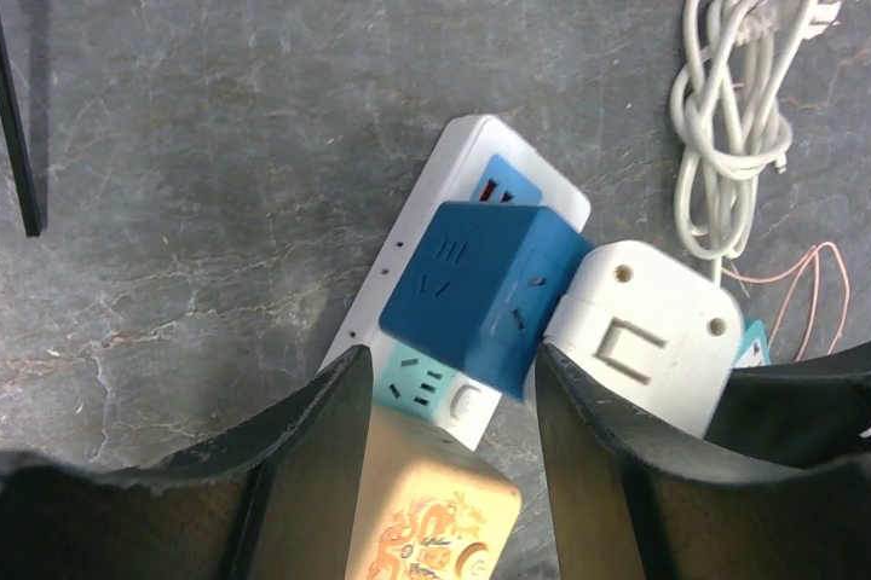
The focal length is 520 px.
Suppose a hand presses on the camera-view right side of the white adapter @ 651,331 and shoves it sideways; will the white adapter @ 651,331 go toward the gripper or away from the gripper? Toward the gripper.
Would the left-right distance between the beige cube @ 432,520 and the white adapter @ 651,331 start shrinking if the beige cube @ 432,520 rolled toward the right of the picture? Yes.
